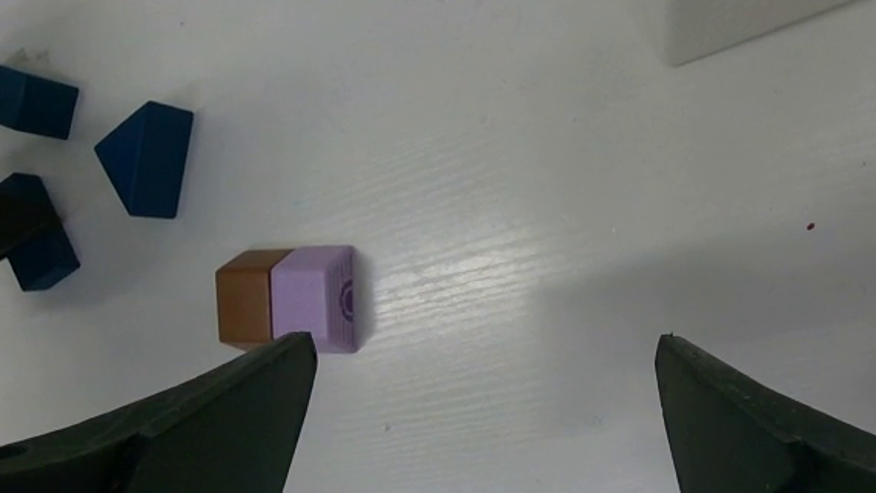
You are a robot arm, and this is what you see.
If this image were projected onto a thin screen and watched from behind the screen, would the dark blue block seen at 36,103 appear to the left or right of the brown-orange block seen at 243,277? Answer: right
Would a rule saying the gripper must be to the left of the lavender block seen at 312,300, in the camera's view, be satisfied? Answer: no
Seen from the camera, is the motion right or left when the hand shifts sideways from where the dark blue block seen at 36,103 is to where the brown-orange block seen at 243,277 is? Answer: right
